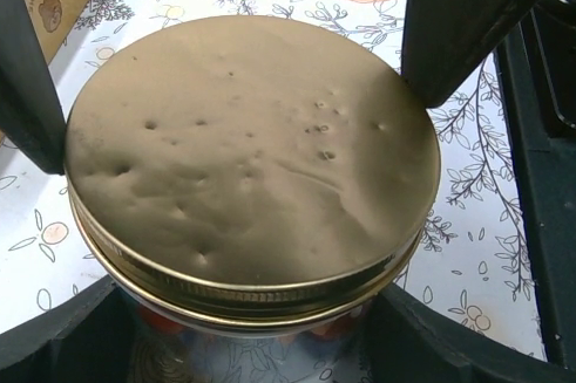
* **the dented gold lid @ column 252, row 151 est. width:** 8 cm
